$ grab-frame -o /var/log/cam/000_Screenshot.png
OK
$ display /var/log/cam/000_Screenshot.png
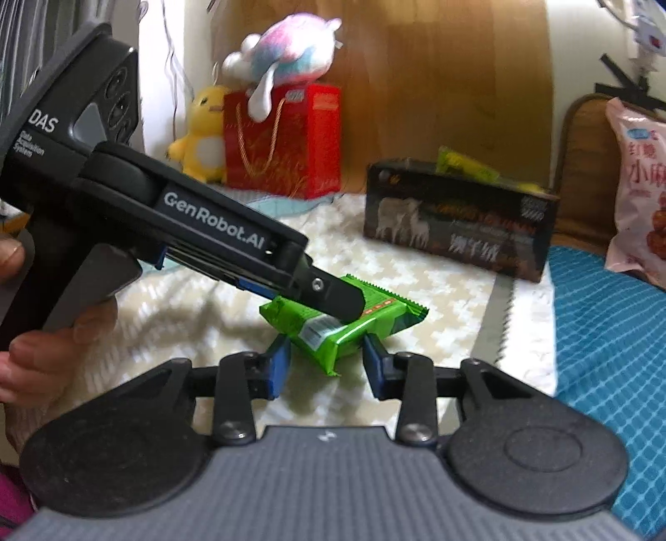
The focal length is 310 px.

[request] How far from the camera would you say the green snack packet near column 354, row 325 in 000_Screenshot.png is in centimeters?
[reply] Approximately 13.6 cm.
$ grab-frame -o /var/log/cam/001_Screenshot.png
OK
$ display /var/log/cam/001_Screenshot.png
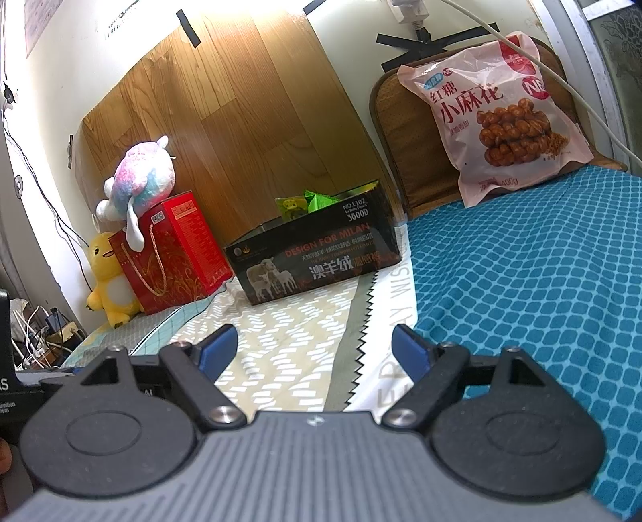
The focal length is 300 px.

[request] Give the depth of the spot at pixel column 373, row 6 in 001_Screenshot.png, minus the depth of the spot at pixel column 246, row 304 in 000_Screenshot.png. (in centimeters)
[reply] 13.8 cm.
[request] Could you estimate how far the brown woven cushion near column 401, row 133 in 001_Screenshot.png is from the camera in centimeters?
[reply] Approximately 43.8 cm.
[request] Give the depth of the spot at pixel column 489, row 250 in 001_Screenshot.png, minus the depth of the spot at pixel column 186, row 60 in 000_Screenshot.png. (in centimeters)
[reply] -47.5 cm.
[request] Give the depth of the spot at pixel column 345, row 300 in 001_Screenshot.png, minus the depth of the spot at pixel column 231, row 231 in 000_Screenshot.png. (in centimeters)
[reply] 20.1 cm.
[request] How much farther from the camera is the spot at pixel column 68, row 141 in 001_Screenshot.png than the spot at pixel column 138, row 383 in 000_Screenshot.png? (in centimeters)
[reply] 55.5 cm.
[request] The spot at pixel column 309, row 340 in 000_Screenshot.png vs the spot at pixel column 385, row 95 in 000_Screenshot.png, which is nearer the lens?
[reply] The spot at pixel column 309, row 340 in 000_Screenshot.png.
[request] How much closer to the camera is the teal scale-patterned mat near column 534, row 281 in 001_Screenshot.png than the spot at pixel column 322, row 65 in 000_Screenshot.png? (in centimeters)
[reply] 26.2 cm.
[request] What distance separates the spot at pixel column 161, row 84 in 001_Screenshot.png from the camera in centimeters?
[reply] Approximately 50.3 cm.
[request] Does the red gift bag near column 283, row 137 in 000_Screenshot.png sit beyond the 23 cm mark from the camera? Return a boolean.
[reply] True
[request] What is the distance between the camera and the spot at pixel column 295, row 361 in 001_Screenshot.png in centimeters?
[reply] Approximately 22.7 cm.
